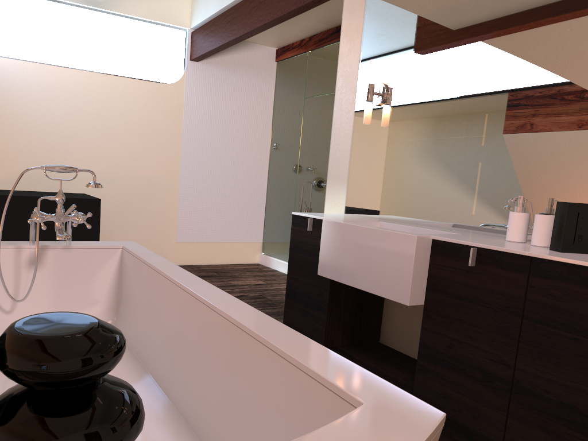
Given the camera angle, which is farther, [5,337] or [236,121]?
[236,121]

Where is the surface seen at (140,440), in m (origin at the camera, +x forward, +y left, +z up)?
(1.39, 0.42, -0.55)

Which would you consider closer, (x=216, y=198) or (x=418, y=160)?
(x=418, y=160)

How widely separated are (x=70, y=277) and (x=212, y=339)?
3.89ft

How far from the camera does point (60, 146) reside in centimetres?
486

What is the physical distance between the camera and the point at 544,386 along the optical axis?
60.5 inches

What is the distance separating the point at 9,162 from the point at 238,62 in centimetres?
257

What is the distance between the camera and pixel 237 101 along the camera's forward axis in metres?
5.73

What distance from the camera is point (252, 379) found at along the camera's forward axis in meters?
1.21

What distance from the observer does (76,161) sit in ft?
16.2

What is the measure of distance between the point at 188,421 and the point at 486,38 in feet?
6.28

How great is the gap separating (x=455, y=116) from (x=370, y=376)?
1.65m

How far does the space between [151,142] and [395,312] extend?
3615 mm

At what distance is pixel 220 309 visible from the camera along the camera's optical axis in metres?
1.39

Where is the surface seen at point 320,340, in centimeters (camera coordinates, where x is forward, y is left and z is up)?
(256, -13, -50)

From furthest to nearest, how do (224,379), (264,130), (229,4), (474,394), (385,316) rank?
(264,130) > (229,4) > (385,316) > (474,394) > (224,379)

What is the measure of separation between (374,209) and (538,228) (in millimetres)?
1072

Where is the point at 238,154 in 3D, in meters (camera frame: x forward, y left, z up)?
(5.81, 0.63, 0.98)

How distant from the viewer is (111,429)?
1.62 ft

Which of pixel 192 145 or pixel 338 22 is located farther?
pixel 192 145

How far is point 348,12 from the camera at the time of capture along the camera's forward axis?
303 centimetres

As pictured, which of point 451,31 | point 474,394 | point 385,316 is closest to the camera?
point 474,394

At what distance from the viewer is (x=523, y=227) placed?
187 centimetres
